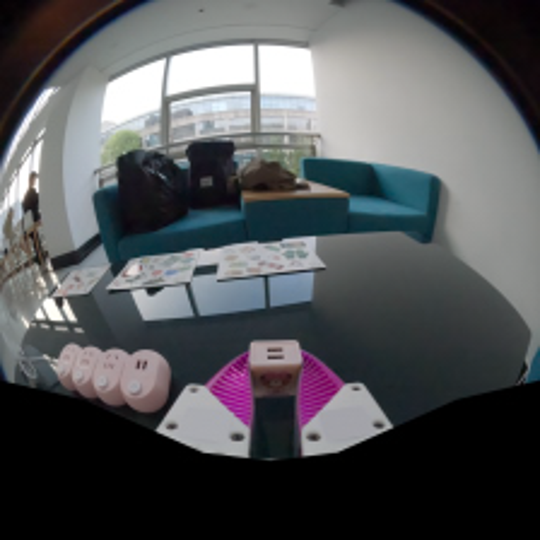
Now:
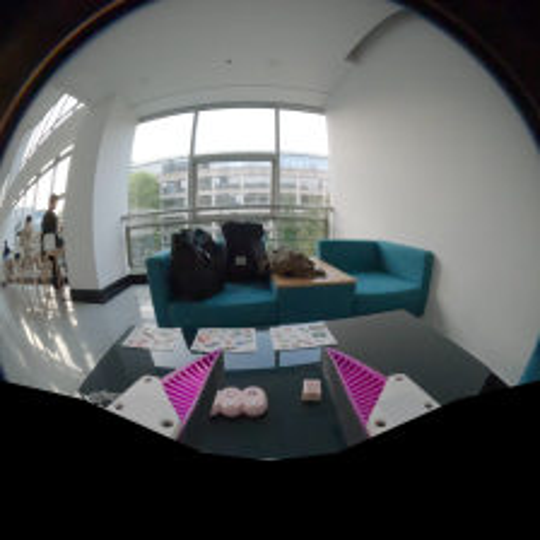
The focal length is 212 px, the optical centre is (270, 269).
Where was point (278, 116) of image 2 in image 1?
[257, 52]
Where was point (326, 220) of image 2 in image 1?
[313, 148]
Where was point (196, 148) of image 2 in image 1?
[168, 89]
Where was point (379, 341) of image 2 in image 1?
[393, 266]
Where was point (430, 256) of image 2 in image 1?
[436, 182]
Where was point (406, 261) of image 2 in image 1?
[407, 185]
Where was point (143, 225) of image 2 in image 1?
[116, 174]
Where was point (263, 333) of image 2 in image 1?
[210, 256]
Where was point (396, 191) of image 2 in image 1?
[391, 113]
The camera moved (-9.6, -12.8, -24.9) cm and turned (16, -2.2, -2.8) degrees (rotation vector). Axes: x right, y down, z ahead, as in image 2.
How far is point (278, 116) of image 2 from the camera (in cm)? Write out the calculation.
In image 1: (257, 52)
Lens distortion: too large to triangulate
Depth ≈ 274.3 cm
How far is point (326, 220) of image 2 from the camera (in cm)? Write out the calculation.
In image 1: (313, 148)
Lens distortion: too large to triangulate
Depth ≈ 314.2 cm
